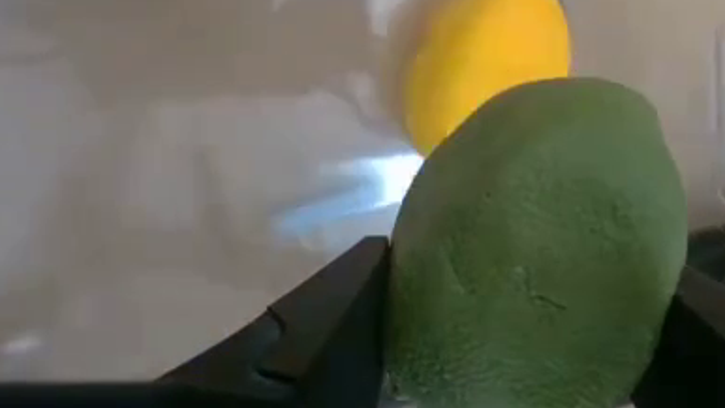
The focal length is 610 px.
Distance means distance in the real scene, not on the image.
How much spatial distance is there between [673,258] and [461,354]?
0.102 ft

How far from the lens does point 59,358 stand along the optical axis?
23.2cm

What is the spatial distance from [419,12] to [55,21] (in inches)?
4.45

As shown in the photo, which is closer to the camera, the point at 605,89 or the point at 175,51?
the point at 605,89

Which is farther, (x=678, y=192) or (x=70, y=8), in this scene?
(x=70, y=8)

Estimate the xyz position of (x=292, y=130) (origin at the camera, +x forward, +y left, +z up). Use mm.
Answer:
(219, 24, 26)

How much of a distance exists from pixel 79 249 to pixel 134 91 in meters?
0.057

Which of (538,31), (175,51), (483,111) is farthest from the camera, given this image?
(175,51)

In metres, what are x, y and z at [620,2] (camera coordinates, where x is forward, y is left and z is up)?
(0.228, -0.104, 0.081)

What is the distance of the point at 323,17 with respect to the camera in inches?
8.09

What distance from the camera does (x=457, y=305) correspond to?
3.13 inches

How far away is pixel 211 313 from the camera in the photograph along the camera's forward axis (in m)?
0.238

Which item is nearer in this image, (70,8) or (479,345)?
(479,345)

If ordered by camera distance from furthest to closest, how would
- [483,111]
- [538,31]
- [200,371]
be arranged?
[538,31], [483,111], [200,371]

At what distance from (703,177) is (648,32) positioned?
0.269 feet

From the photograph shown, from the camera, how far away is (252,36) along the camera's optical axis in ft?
0.667

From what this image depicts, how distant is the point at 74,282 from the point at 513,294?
0.608 ft

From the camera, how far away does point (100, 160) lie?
20.9 cm

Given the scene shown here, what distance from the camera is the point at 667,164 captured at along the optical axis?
0.079 meters

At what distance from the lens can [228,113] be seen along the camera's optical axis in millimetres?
212

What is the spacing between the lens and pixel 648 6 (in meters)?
0.232

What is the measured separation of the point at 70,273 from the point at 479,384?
179 mm

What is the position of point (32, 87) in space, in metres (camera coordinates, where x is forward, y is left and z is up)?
(0.196, 0.098, 0.036)
